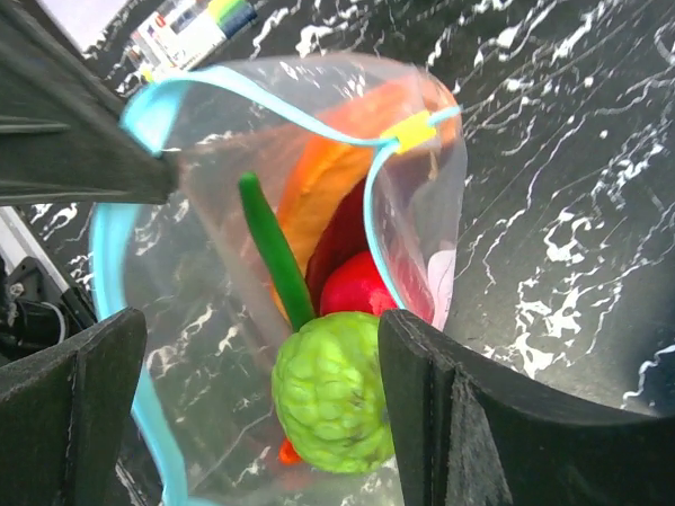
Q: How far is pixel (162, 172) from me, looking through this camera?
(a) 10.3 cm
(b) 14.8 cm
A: (b)
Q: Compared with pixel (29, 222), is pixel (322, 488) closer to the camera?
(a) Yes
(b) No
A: (a)
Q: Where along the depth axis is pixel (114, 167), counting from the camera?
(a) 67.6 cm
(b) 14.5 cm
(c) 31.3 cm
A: (b)
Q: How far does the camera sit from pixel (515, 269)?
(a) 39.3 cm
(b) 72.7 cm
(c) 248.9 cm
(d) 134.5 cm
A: (a)
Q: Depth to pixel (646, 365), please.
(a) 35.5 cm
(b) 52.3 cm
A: (a)
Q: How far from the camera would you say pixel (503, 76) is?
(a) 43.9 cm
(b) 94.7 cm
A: (a)
